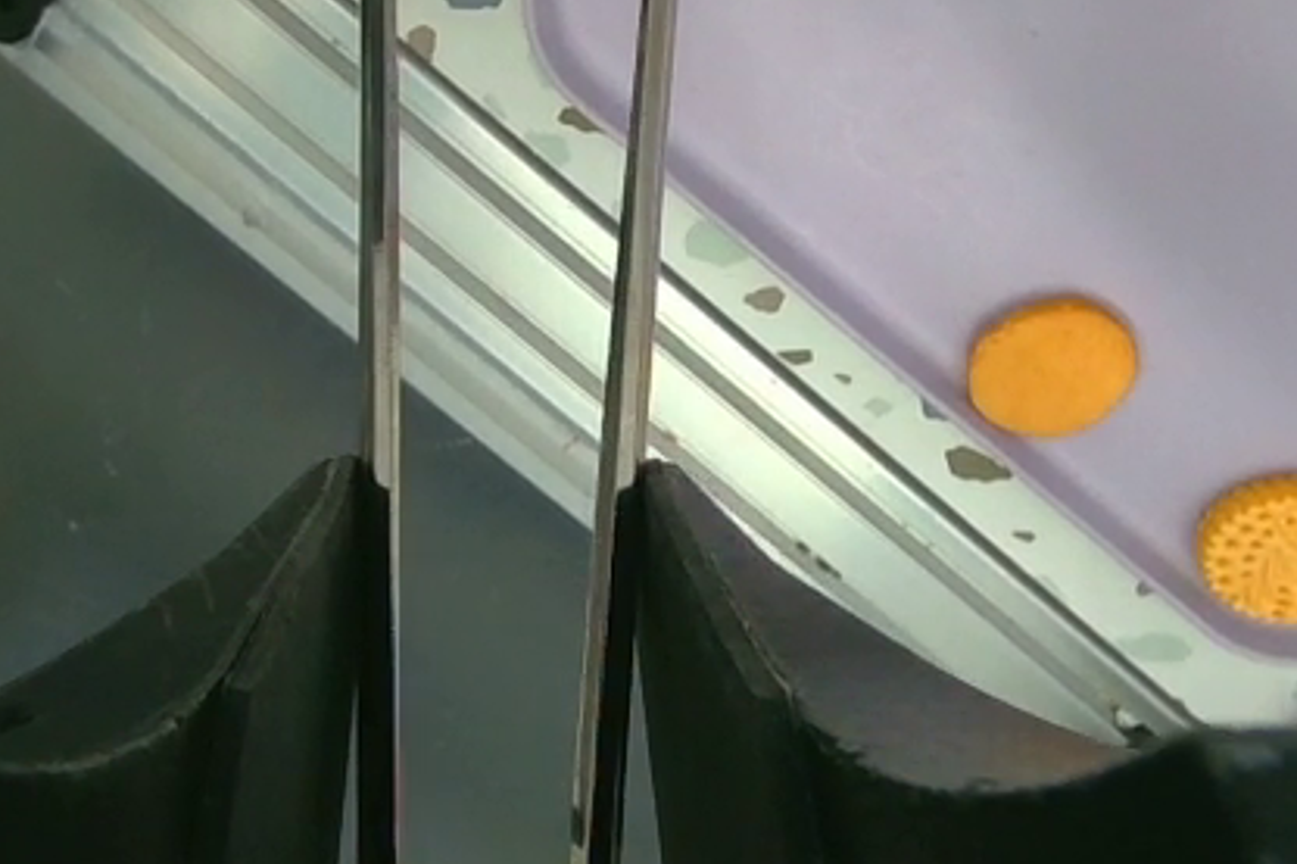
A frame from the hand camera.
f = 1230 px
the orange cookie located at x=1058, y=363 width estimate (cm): 4.2
